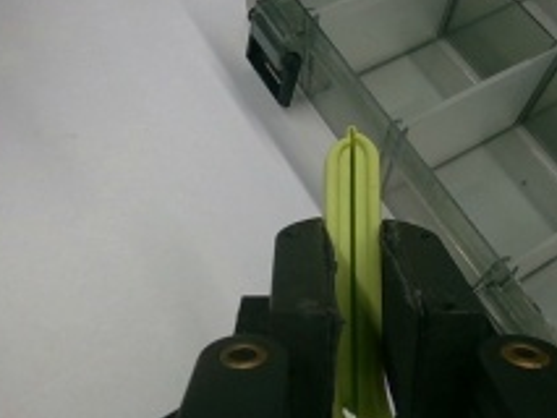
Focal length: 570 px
Q: What's the depth of pixel 192,173 in this frame? I need it in cm.
A: 20.1 cm
Q: Guess how far pixel 179,257 is from the lens. I need it in cm.
A: 18.7 cm
Q: I'm wondering how far pixel 69,359 is from pixel 105,118. I need it in cm.
A: 8.8 cm
Q: Find the depth of pixel 69,359. I need it in cm.
A: 17.2 cm
